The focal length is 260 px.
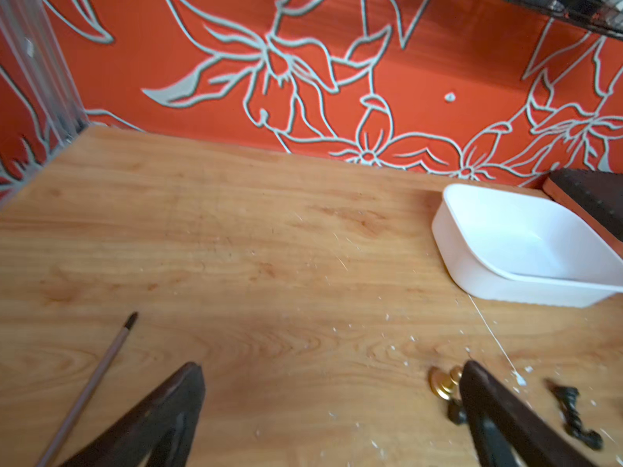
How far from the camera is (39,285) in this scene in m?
0.262

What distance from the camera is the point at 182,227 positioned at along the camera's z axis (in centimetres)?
33.3

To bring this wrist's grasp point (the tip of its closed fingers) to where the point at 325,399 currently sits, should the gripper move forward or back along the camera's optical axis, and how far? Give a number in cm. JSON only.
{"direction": "forward", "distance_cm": 13.5}

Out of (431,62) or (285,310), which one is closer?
(285,310)

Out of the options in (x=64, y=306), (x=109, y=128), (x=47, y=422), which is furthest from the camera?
(x=109, y=128)

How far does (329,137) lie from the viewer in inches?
19.38

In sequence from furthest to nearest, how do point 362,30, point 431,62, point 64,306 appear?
point 431,62
point 362,30
point 64,306

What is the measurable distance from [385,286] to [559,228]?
328 millimetres

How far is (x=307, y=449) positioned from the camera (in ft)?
0.681

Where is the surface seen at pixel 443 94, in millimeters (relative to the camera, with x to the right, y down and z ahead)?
(239, -234, 448)

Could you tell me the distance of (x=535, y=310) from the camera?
0.330 metres

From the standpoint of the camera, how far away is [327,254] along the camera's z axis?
33.9cm

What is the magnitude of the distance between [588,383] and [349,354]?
27.6 centimetres

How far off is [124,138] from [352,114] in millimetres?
374

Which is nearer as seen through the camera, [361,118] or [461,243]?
[461,243]

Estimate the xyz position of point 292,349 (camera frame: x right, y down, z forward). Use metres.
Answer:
(-0.017, 0.103, 0.255)

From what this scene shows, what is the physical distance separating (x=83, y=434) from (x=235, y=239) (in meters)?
0.194

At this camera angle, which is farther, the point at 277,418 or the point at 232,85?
the point at 232,85

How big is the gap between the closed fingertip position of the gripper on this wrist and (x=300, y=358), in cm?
16.7

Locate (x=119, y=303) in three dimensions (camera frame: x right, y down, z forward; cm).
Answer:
(-17.9, 6.1, 26.1)

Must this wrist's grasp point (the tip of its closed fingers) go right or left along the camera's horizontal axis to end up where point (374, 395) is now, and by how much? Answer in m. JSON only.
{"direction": "right", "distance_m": 0.051}

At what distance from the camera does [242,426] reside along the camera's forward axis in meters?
0.212

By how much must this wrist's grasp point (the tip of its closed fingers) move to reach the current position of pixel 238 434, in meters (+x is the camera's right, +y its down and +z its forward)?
(-0.062, 0.096, 0.112)

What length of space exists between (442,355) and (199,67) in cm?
49.6

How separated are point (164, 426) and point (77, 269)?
0.271m

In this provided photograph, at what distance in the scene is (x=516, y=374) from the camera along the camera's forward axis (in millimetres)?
270

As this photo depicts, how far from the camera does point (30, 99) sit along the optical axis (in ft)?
1.242
